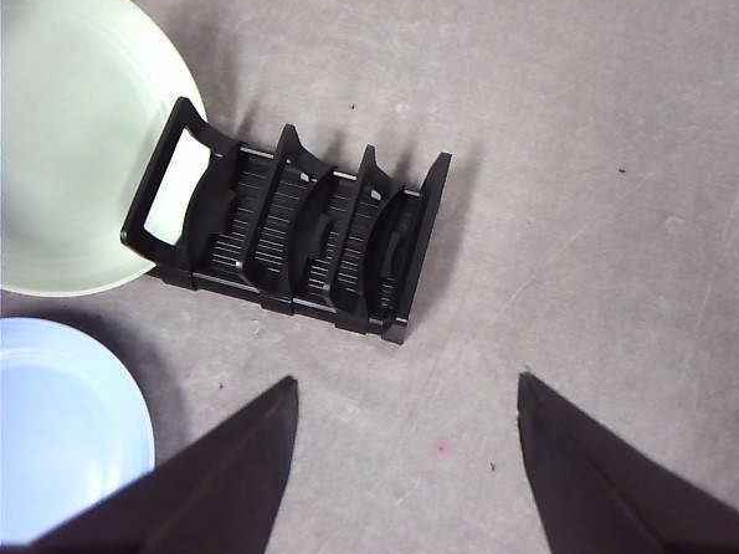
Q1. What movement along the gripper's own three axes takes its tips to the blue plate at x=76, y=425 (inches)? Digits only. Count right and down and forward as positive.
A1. -8.6, +6.5, +7.9

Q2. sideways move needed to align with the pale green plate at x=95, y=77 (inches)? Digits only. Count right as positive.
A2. -8.3

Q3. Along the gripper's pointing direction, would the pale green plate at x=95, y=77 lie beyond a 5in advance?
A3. yes

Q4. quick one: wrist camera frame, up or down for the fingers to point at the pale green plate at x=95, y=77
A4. up

